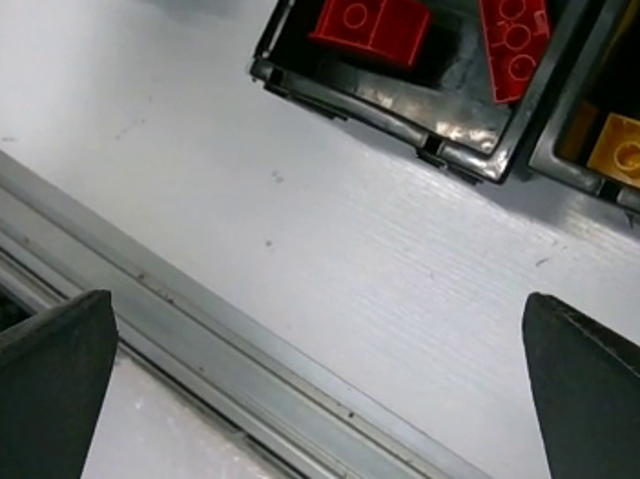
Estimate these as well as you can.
Q1. hey which is further back, the surface at x=146, y=212 or the surface at x=318, y=6
A1. Of the surface at x=146, y=212 and the surface at x=318, y=6, the one sitting further away is the surface at x=146, y=212.

Q2. How far into the scene is the surface at x=46, y=212, counting from the camera?
A2. The distance from the camera to the surface at x=46, y=212 comes out to 53.0 cm.

Q3. Depth to the surface at x=309, y=42, please.
A3. Looking through the camera, the surface at x=309, y=42 is about 40.5 cm away.

Q4. What distance is there between the surface at x=46, y=212 and the surface at x=146, y=212?
A4. The distance separating the surface at x=46, y=212 and the surface at x=146, y=212 is roughly 9.9 cm.

Q5. Find the depth of the surface at x=427, y=226.
A5. From the look of it, the surface at x=427, y=226 is 38.8 cm from the camera.

Q6. the depth at the surface at x=400, y=275?
A6. The surface at x=400, y=275 appears at a camera distance of 39.4 cm.

